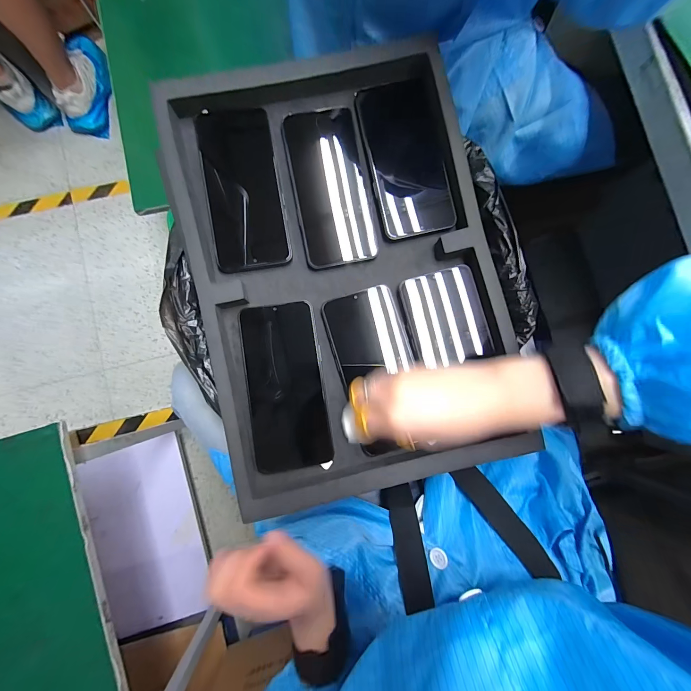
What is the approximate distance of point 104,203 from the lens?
40.06 inches

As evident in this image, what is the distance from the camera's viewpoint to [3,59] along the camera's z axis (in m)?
0.895

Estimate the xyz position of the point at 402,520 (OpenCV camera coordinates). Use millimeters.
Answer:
(66, 203, 360)

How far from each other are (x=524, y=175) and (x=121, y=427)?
3.920 feet

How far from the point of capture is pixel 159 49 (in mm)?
580

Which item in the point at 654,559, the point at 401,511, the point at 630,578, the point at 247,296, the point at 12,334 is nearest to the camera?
the point at 247,296

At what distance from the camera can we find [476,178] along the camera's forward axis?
1.438 ft

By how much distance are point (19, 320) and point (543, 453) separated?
1.397 metres

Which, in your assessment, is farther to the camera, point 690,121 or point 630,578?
point 630,578

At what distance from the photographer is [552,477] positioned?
37.8 cm

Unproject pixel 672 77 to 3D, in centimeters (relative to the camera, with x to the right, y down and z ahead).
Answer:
(35.6, -29.1, 33.8)

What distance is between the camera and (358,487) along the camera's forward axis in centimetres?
28.6

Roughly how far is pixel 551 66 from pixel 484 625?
2.139 feet

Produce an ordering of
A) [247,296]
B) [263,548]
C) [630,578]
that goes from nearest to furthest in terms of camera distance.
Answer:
[263,548], [247,296], [630,578]

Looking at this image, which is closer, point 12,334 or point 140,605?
point 140,605

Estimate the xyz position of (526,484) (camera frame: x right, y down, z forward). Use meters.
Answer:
(0.220, 0.170, 0.378)

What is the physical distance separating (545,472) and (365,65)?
507 millimetres

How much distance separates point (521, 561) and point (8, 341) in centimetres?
138.8

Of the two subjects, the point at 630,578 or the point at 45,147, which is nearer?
the point at 630,578

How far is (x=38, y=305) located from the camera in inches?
37.96

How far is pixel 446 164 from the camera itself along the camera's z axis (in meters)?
0.326

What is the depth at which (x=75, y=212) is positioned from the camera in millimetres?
1002

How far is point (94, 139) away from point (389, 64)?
1.202 m
